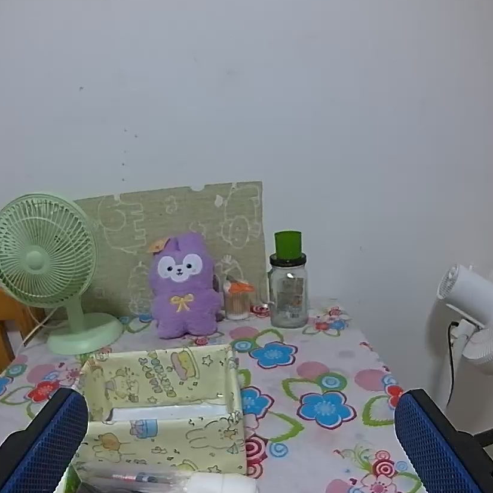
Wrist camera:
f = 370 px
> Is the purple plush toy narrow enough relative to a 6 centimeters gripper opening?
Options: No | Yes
No
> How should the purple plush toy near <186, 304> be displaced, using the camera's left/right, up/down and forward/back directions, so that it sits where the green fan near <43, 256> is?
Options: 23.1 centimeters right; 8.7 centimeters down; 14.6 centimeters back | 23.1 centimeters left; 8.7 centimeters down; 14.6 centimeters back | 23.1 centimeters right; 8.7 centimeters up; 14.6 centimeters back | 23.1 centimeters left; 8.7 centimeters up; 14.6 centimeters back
23.1 centimeters left; 8.7 centimeters up; 14.6 centimeters back
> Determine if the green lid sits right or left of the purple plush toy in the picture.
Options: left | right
right
